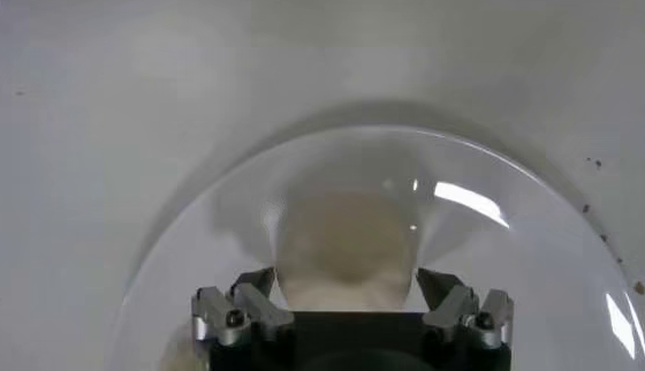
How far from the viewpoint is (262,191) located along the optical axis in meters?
0.225

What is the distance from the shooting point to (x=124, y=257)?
24.3 centimetres

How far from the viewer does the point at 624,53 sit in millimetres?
246

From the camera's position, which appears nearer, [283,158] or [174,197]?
[283,158]

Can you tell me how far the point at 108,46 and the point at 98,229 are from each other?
0.396 ft

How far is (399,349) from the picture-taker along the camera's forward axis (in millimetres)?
142

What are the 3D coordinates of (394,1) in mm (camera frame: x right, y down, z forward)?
(48, -122, 250)

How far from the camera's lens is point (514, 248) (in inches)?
9.17

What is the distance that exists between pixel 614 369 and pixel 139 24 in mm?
377

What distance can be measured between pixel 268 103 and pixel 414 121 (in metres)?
0.096

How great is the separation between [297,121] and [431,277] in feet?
0.415

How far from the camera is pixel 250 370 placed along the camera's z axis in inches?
5.23

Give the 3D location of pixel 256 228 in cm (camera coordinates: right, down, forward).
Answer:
(-4.0, 2.6, 23.0)

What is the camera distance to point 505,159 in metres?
0.216

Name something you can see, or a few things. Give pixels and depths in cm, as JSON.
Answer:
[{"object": "white plate", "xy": [531, 273], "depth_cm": 23.3}, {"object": "baozi", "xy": [346, 233], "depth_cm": 23.4}]

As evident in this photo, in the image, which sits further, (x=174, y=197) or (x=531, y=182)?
(x=174, y=197)

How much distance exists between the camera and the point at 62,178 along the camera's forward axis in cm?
24.6
